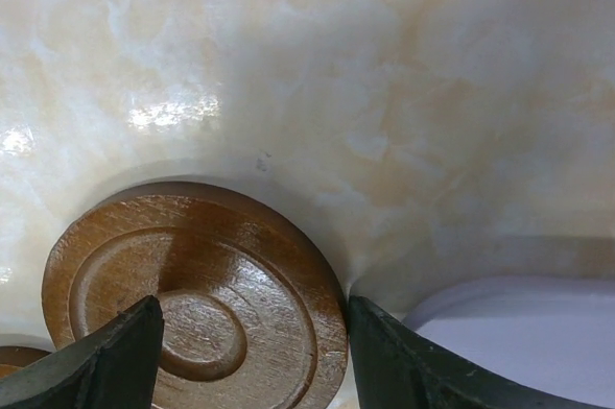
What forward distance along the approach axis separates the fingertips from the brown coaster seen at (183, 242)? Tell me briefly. Approximately 0.5 inches.
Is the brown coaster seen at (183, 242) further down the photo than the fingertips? No.
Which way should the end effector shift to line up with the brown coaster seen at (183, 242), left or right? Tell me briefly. Should be left.
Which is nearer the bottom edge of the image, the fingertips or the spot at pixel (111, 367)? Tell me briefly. The spot at pixel (111, 367) is nearer the bottom of the image than the fingertips.
